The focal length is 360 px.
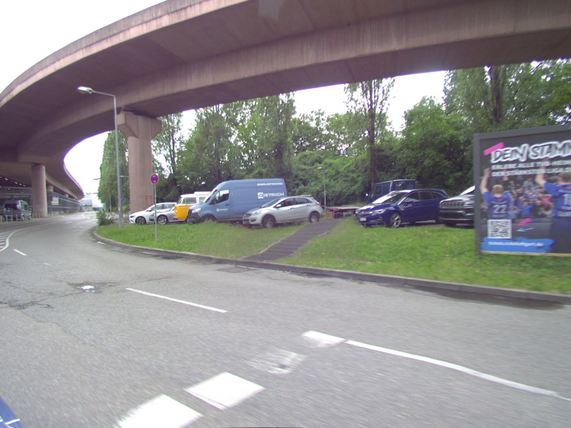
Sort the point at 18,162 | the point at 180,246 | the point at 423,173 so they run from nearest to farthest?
the point at 180,246 < the point at 423,173 < the point at 18,162

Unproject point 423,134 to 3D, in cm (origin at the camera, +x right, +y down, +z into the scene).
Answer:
(1207, -680, 3207)

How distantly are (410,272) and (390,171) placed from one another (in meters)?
30.9

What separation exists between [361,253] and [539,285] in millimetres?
4406

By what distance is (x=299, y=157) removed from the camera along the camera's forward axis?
4567 centimetres

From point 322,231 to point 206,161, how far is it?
38601 millimetres

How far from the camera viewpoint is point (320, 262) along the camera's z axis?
9455mm

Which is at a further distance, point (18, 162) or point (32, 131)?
point (18, 162)

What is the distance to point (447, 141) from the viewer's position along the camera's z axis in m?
31.6

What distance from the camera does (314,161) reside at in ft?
147

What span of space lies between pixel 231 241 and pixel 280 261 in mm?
3095

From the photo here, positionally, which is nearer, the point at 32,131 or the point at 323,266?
the point at 323,266

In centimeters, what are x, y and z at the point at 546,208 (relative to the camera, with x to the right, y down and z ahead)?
(554, -12, 790)

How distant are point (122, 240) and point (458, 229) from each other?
14.3m

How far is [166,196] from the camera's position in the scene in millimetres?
58084

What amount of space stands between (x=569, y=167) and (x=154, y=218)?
21.6 metres

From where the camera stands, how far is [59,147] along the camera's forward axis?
146 ft

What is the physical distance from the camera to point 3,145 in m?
53.8

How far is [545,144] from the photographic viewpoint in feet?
25.7

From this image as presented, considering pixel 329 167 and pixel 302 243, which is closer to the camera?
pixel 302 243

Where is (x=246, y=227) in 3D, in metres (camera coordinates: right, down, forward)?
(-1.35, 0.46, 12.05)

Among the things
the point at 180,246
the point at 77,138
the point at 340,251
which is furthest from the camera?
the point at 77,138

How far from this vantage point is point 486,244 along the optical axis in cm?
846
